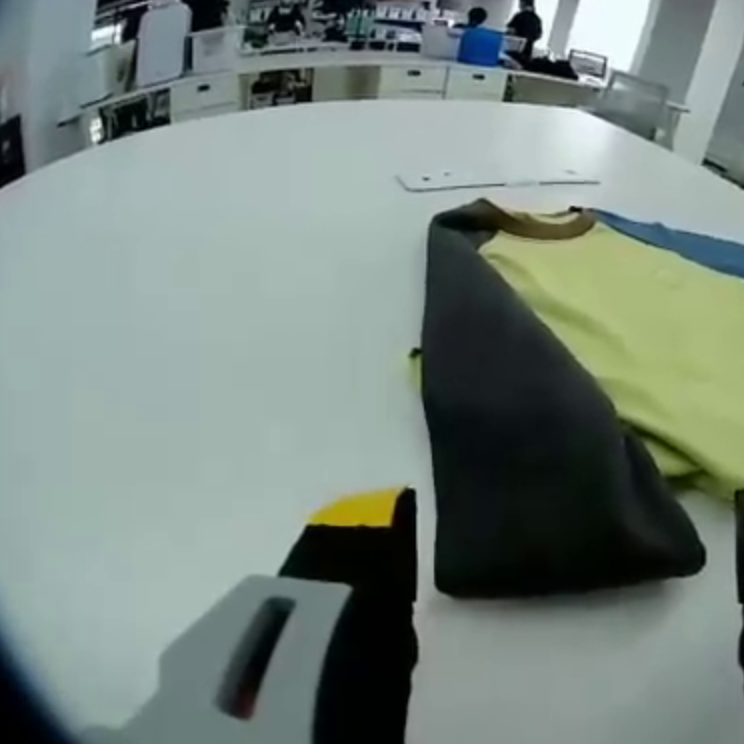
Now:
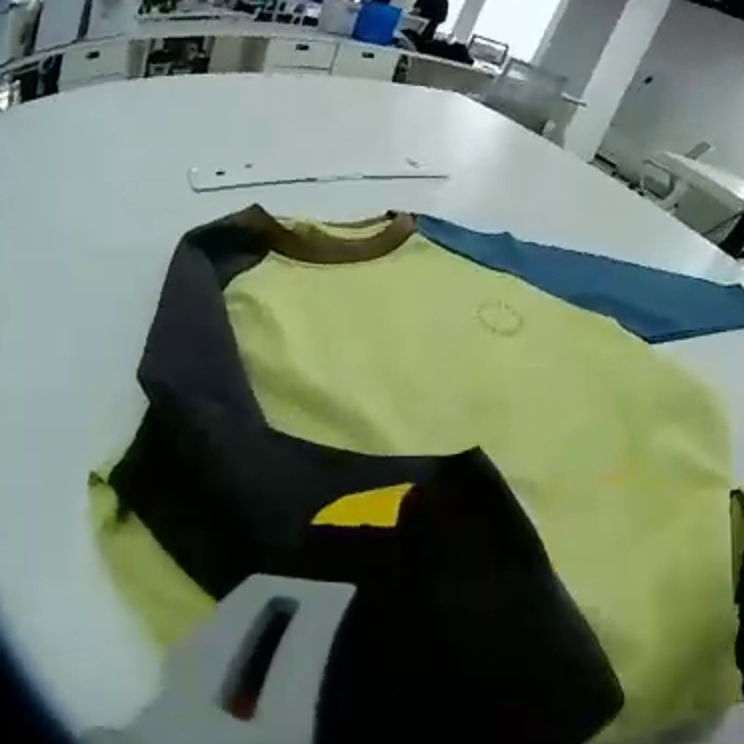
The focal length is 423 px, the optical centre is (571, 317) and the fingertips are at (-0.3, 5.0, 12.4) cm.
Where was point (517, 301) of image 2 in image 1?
[677, 267]
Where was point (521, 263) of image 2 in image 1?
[674, 243]
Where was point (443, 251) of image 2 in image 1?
[618, 233]
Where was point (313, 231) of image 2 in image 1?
[527, 217]
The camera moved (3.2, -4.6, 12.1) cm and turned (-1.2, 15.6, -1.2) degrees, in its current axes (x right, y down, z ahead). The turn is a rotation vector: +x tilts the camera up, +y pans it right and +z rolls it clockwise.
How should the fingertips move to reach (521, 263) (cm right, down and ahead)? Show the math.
Match in image 1: (674, 243)
Lens distortion: too large to triangulate
Depth by eye ≈ 35.1 cm
Right of the camera = (x - centre x) × depth / focal length = (521 - 571) × 35.1 / 423 = -4.1 cm
Down from the camera = (y - centre y) × depth / focal length = (263 - 317) × 35.1 / 423 = -4.5 cm
Offset = (right, down, depth) - fingertips = (-4.1, -4.5, 35.1) - (-0.3, 5.0, 12.4) = (-3.8, -9.5, 22.7) cm
Between the fingers? no
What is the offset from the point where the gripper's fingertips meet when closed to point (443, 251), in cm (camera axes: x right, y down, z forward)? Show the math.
Match in image 1: (618, 233)
Lens distortion: too large to triangulate
Depth by eye ≈ 31.5 cm
Right of the camera ≈ -9.9 cm
Down from the camera ≈ -5.1 cm
Offset = (right, down, depth) - fingertips = (-9.9, -5.1, 31.5) - (-0.3, 5.0, 12.4) = (-9.6, -10.1, 19.1) cm
Between the fingers? no
